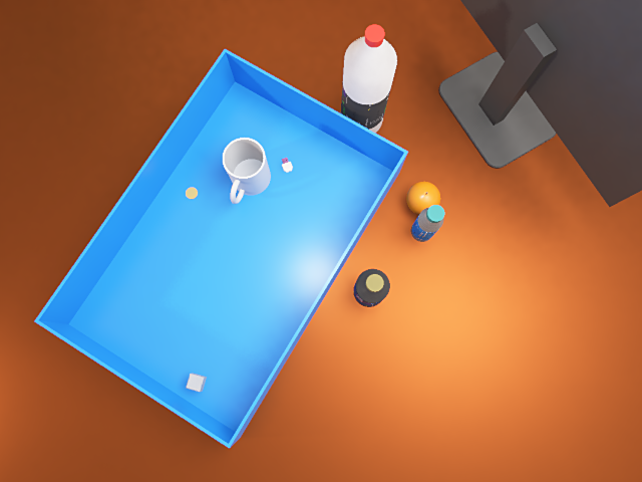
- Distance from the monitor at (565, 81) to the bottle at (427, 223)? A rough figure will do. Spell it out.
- Three hundred twenty millimetres.
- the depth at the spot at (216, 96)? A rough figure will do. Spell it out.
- One thousand one hundred thirty-nine millimetres.
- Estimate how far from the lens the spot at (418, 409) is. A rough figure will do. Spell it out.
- One thousand fifty-one millimetres.
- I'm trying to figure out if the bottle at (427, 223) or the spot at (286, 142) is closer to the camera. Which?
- The bottle at (427, 223).
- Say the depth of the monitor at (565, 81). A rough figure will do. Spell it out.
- Nine hundred seventeen millimetres.
